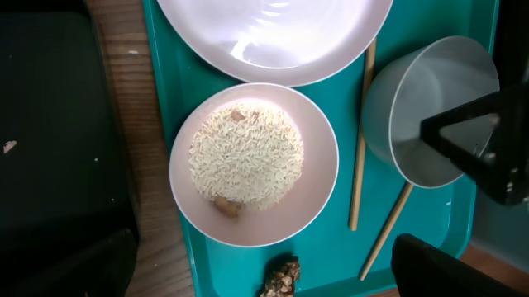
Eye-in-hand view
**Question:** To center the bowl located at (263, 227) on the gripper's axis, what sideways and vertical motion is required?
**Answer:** Left 0.1cm / down 7.7cm

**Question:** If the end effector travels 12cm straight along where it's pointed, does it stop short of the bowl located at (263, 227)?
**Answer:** No

